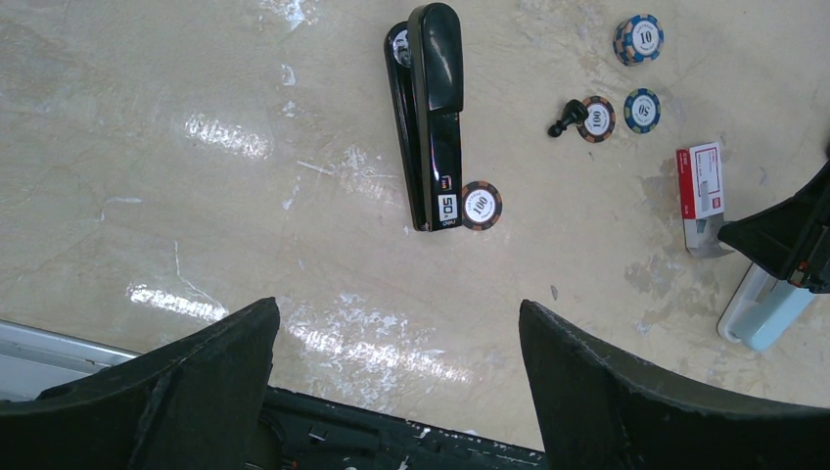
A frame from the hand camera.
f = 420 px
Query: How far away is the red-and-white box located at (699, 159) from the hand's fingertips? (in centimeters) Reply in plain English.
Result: The fingertips are 37.1cm from the red-and-white box located at (699, 159).
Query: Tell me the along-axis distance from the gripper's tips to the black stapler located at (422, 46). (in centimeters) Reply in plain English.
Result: Roughly 16.8cm ahead of the tips.
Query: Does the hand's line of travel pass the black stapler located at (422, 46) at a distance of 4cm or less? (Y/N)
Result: Y
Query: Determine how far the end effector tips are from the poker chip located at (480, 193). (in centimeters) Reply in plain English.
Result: Distance is 20.6cm.
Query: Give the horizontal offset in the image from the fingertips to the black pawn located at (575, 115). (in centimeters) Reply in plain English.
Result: 13.4cm to the right, more or less.
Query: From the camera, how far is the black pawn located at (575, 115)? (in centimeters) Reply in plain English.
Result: Close to 34.2cm.
